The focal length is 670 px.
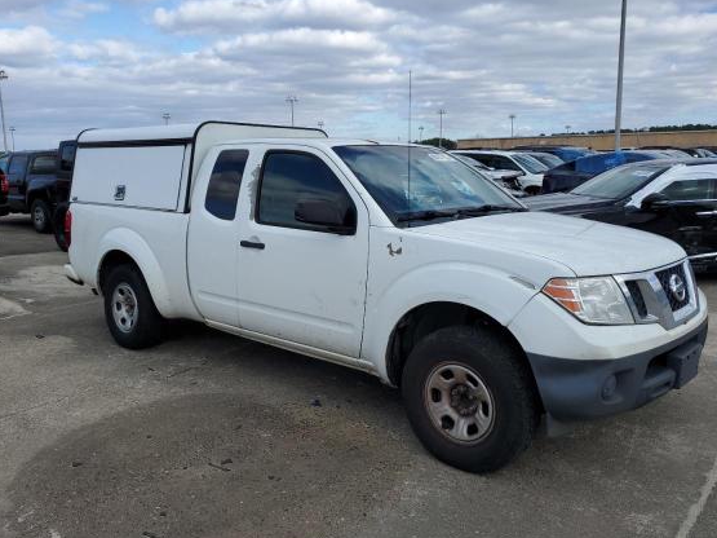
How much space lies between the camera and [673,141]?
68040mm

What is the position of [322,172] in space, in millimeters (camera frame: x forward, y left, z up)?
(4212, 226, 603)

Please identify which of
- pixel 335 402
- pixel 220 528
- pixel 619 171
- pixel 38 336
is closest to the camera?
pixel 220 528

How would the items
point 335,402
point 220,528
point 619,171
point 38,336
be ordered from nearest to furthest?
1. point 220,528
2. point 335,402
3. point 38,336
4. point 619,171

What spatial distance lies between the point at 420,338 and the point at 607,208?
4944mm

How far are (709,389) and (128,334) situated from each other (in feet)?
14.8

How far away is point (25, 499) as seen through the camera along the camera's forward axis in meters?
3.32

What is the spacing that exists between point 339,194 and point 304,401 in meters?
1.45

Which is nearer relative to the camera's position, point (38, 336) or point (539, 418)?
point (539, 418)

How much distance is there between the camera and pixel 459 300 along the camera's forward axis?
3404 mm

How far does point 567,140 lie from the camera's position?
245 ft

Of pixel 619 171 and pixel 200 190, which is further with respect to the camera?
pixel 619 171

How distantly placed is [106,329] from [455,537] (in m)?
4.65

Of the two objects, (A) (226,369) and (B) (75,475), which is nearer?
(B) (75,475)

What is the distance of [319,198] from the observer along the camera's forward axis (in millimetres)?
4191

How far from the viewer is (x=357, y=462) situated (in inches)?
145

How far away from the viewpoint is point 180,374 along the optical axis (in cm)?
514

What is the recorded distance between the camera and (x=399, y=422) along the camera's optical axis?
4.19 meters

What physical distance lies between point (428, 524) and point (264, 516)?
76 cm

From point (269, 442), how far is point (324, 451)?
0.35 meters

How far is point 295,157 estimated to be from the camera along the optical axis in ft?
14.4

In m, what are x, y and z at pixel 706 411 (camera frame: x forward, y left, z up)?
(4.31, -2.24, -0.92)

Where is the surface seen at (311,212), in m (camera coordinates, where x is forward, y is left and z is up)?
(3.82, 0.26, 0.32)
